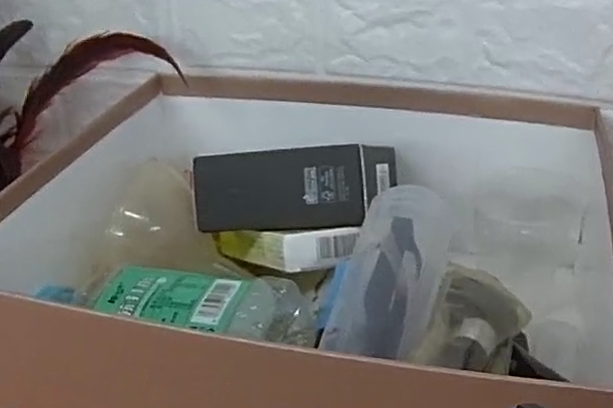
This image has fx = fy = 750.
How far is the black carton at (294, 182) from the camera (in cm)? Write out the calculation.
Actual span ≈ 4.6 cm
Edge pixels: (292, 147), (299, 232)
Span in the image = √((299 - 292)² + (232 - 147)²) = 85 px
Distance = focal length × actual span / span in the image = 750 × 4.6 / 85 = 40.6 cm
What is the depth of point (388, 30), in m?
0.448
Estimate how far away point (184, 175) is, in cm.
44.5
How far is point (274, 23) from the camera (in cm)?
47.0
